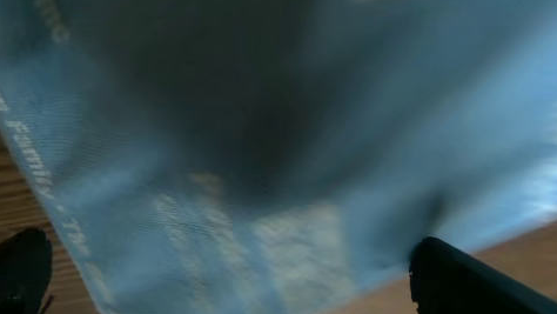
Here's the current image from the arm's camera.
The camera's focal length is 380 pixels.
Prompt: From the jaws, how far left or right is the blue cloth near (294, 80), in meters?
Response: right by 0.017 m

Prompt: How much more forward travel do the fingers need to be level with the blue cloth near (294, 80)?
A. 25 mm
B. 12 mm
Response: A

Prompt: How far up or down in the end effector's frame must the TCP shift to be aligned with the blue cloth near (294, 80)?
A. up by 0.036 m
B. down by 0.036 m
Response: A

